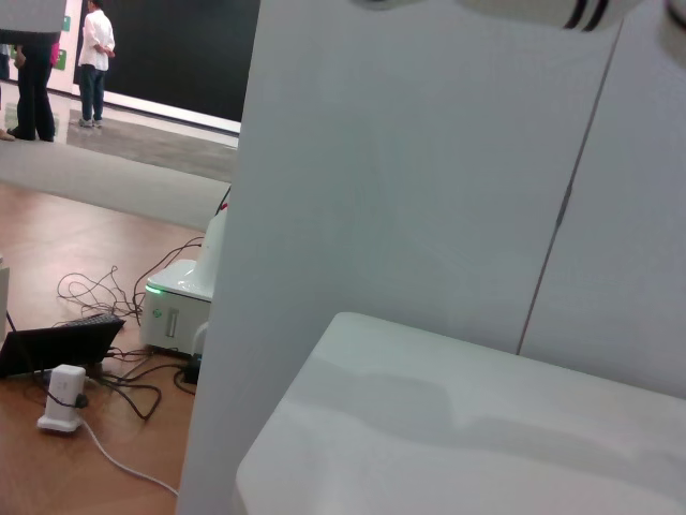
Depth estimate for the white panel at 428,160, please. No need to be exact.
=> Around 0.73 m
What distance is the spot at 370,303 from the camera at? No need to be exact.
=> Around 0.78 m
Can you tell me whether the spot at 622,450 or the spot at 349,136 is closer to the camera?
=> The spot at 622,450
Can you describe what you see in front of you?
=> A plain white table-like surface stands against a pale grey-white partition, and to the left a wooden floor holds a laptop, tangled black cables and white equipment, with people standing near a large dark screen in the background.
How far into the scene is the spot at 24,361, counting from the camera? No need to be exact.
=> Around 1.69 m
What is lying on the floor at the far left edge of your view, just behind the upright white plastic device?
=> An open black laptop
